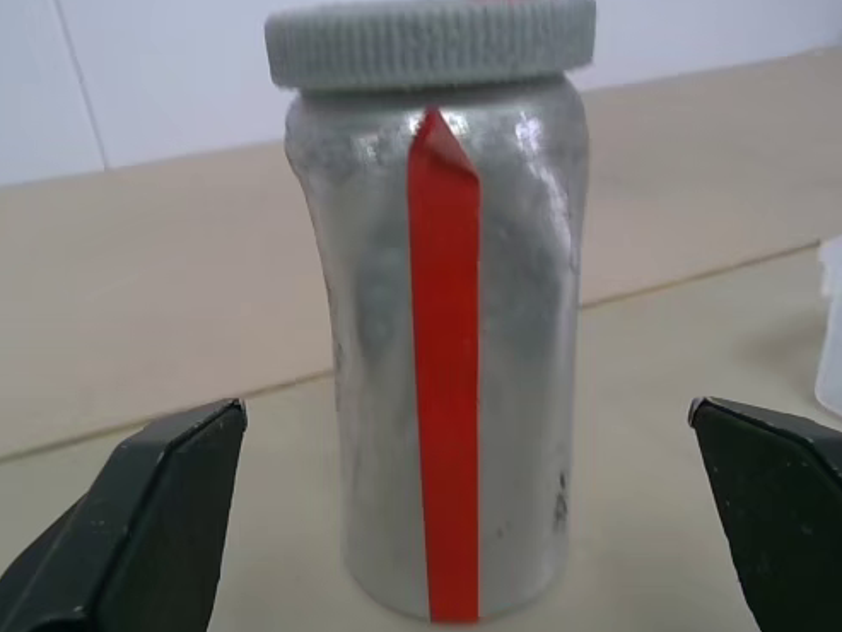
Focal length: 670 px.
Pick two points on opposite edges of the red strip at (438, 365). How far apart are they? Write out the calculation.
Actual span ≈ 1.0 cm
Edges: (415, 365), (477, 365)
Span in the image = 477 − 415 = 62 px
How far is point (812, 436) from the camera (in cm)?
7.7
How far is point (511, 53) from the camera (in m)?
0.092
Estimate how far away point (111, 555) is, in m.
0.060
